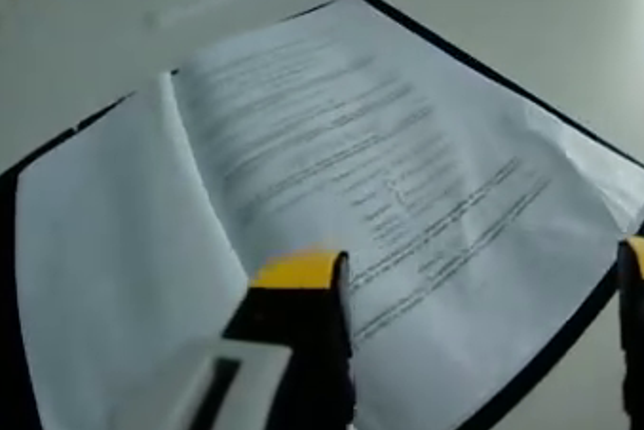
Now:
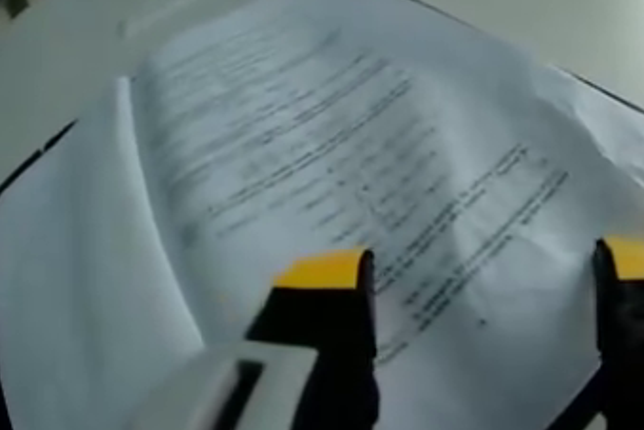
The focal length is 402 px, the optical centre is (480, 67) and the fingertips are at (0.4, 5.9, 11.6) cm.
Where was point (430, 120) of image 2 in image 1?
[448, 137]
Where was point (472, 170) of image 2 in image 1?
[478, 177]
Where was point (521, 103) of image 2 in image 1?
[518, 132]
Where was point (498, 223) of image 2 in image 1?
[496, 217]
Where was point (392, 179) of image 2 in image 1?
[417, 178]
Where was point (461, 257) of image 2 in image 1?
[467, 241]
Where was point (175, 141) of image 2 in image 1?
[227, 136]
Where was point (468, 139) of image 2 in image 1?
[476, 154]
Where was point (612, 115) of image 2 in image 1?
[586, 146]
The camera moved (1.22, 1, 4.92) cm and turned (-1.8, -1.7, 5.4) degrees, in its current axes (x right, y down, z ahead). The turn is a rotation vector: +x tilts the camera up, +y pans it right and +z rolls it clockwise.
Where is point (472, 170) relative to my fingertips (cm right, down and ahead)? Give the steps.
In image 1: (478, 177)
Lens distortion: small
Corrected for the turn = (478, 177) rotated by (1.8, 1.7, -5.4) degrees = (500, 163)
Disparity in x = 500 - 472 = 28 px
Pixels from centre = 500 - 480 = 20 px
Depth = (focal length * move right - pixels from centre * move ahead) / disparity = (402 * 1.22 - 20 * 4.92) / 28 = (490.44 - 98.4) / 28 = 392.04 / 28 = 14.0 cm
Right of the camera = (x - centre x) * depth / focal length = (472 - 480) * 14.0 / 402 = -0.3 cm
Down from the camera = (y - centre y) * depth / focal length = (170 - 67) * 14.0 / 402 = 3.6 cm
From the fingertips = (right, down, depth) - fingertips = (-0.3, 3.6, 14.0) - (0.4, 5.9, 11.6) = (-0.7, -2.3, 2.4) cm
Is that point where the fingertips would close? no
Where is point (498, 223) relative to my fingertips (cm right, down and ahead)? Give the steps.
In image 1: (496, 217)
Lens distortion: small
Corrected for the turn = (496, 217) rotated by (1.8, 1.7, -5.4) degrees = (521, 200)
Disparity in x = 521 - 498 = 23 px
Pixels from centre = 521 - 480 = 41 px
Depth = (focal length * move right - pixels from centre * move ahead) / disparity = (402 * 1.22 - 41 * 4.92) / 23 = (490.44 - 201.72) / 23 = 288.72 / 23 = 12.6 cm
Right of the camera ~ 0.6 cm
Down from the camera ~ 5.1 cm
From the fingertips = (right, down, depth) - fingertips = (0.6, 5.1, 12.6) - (0.4, 5.9, 11.6) = (0.2, -0.8, 1.0) cm
Is that point where the fingertips would close? maybe
